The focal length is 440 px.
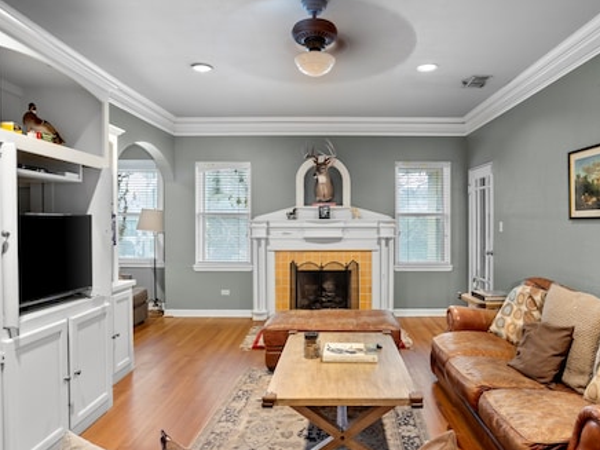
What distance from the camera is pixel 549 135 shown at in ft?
12.1

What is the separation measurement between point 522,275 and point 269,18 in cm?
332

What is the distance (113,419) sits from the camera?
3.14 meters

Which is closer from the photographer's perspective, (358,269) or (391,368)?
(391,368)

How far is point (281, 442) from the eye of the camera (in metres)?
2.72

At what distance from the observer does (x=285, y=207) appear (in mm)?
6275

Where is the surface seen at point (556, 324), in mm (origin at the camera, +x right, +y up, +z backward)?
(1668, -644, -2701)

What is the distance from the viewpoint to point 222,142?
6321 millimetres

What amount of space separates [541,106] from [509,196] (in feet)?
3.47

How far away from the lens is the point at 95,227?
3.16m

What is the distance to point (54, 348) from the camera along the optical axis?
2673 millimetres

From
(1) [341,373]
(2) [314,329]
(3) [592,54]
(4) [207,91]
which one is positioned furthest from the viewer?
(4) [207,91]

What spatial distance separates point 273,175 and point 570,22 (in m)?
4.08

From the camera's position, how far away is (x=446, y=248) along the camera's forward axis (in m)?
6.12

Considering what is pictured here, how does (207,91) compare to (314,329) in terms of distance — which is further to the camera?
(207,91)

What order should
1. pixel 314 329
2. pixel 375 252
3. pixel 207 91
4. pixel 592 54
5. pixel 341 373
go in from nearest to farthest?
pixel 341 373, pixel 592 54, pixel 314 329, pixel 207 91, pixel 375 252

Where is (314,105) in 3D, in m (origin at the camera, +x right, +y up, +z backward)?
(0.19, 1.44, -5.36)

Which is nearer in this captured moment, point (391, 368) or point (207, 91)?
point (391, 368)

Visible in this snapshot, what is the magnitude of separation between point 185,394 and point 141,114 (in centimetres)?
330

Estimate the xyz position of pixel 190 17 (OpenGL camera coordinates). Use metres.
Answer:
(-0.72, 1.39, -3.06)

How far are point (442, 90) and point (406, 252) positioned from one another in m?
2.42

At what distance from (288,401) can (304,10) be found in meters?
2.37

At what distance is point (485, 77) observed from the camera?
13.6 feet
